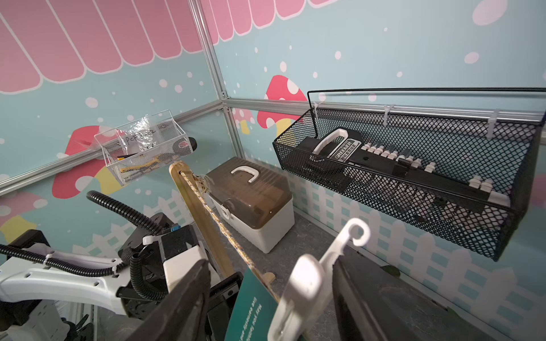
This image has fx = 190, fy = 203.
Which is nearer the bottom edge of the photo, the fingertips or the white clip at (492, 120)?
the fingertips
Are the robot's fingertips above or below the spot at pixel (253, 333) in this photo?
above
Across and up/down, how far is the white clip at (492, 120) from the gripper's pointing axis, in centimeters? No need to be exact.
right by 30, up by 2
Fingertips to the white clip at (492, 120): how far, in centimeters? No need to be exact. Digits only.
36
